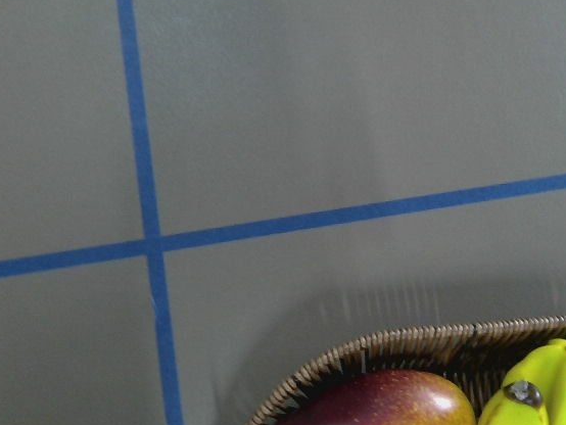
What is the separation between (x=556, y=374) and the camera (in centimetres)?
24.0

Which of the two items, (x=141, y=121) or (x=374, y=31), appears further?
(x=374, y=31)

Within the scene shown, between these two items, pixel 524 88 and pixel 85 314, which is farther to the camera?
pixel 524 88

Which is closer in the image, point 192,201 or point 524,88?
point 192,201

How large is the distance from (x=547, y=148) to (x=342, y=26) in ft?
0.538

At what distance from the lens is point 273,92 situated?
0.310m

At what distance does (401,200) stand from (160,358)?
182mm

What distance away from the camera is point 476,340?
26.5cm

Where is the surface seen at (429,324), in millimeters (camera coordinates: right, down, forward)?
(95, 72, 304)

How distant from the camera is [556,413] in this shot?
228 mm

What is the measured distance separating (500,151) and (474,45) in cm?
7.6

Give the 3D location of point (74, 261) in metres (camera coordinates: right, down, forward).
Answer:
(-0.128, 0.030, 0.289)

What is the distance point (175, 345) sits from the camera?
0.949 ft

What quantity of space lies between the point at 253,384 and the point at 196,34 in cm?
22.7

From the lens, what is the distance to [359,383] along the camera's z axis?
0.819 feet

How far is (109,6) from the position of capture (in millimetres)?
306

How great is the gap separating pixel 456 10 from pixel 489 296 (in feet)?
0.649

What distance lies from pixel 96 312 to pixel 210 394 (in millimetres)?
86

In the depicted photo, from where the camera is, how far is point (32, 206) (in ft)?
0.949

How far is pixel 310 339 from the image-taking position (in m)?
0.297

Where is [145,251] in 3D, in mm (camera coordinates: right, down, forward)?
(-85, 24, 293)
